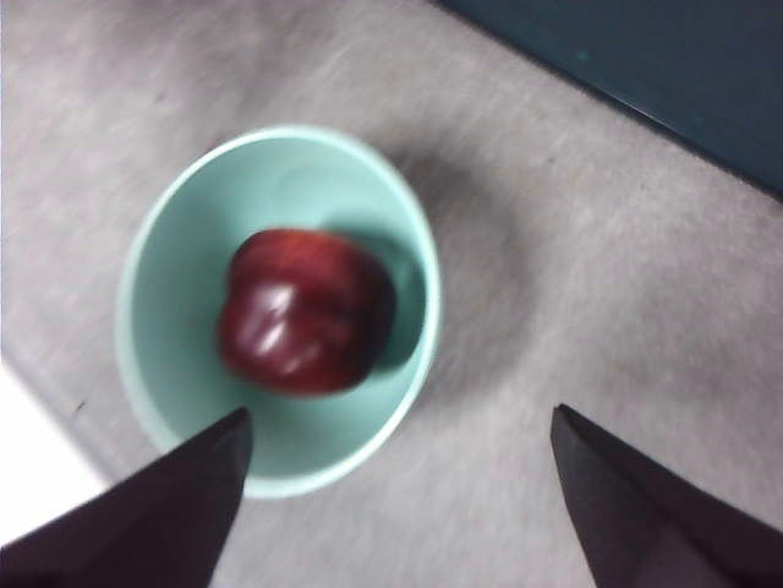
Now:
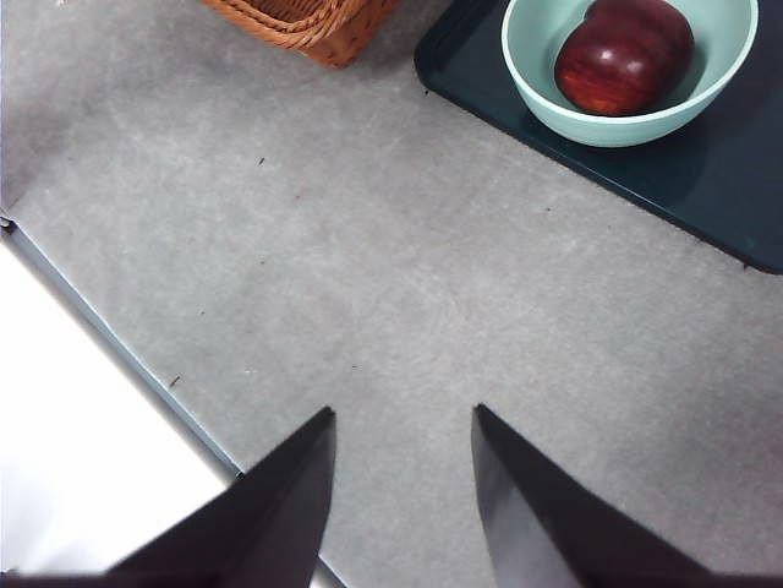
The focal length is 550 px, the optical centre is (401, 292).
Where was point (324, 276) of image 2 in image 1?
hidden
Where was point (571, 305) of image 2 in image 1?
[584, 308]
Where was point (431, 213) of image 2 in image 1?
hidden
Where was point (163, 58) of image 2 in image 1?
out of view
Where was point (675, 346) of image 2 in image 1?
[737, 371]
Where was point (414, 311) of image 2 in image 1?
hidden
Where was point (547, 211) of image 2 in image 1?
[549, 163]
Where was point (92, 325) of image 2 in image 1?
out of view
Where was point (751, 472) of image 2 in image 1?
out of view
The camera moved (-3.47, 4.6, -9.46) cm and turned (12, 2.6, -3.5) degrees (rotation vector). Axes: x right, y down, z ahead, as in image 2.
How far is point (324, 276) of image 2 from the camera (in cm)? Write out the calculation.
Match in image 1: hidden, so can't triangulate
Depth ≈ 34.2 cm
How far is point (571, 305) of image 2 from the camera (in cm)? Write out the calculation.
Match in image 1: (584, 308)
Lens distortion: small
Corrected for the turn = (584, 308) rotated by (-12, -2.6, 3.5) degrees = (557, 435)
Parallax in y = 435 − 305 = 130 px
Pixels from centre = 435 − 292 = 143 px
Depth = (focal length × move down − pixels from centre × move ahead) ÷ parallax = (550 × 4.6 − 143 × (-9.46)) ÷ 130 = (2530 − (-1352.78)) ÷ 130 = 3882.78 ÷ 130 = 29.9 cm
